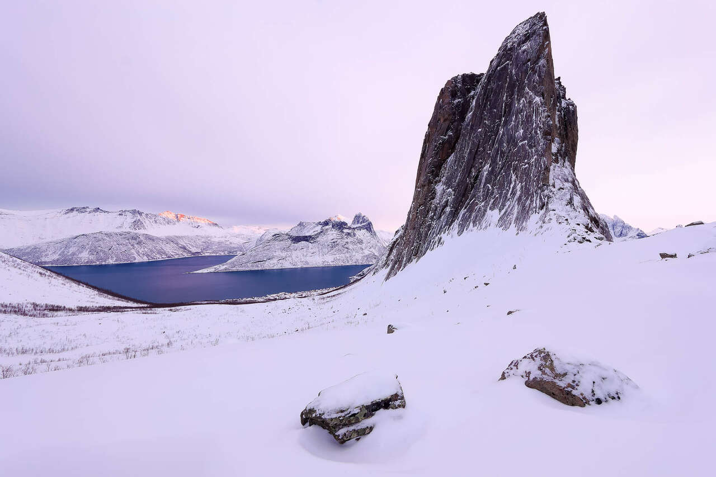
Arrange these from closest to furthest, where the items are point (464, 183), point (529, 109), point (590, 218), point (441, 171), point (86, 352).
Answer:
point (86, 352) < point (590, 218) < point (529, 109) < point (464, 183) < point (441, 171)

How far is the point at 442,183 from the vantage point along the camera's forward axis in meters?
31.0

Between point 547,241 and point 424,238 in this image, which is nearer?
point 547,241

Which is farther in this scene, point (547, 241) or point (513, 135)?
point (513, 135)

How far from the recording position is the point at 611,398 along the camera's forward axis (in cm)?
279

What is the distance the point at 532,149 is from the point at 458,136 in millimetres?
11896

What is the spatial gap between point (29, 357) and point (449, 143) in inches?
1445

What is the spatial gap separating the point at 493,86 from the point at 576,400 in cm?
3193

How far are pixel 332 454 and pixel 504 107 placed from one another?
30855 millimetres

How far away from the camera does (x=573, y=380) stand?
2959 millimetres

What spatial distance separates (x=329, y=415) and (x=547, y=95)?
28971 mm

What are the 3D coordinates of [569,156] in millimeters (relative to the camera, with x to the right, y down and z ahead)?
(20544, -7925, 25188)

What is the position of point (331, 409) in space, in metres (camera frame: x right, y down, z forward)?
(-0.28, 1.79, 2.72)

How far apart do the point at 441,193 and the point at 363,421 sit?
3021 cm

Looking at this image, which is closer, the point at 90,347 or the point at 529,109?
the point at 90,347

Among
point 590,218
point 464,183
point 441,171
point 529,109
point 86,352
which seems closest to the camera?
point 86,352

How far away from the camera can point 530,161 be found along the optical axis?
68.3ft

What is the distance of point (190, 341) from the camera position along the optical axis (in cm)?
1378

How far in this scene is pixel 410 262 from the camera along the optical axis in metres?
30.1

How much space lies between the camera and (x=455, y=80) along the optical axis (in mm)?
33375

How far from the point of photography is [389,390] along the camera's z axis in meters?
2.99

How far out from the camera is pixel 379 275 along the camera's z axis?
3800 centimetres

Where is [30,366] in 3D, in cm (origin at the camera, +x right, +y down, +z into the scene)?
(-1139, 446, 903)
